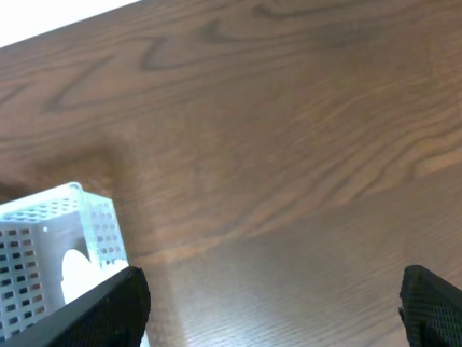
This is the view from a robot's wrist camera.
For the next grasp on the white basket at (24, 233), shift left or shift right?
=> left
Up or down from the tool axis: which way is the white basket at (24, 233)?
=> down
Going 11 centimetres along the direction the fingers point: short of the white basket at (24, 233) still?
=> yes
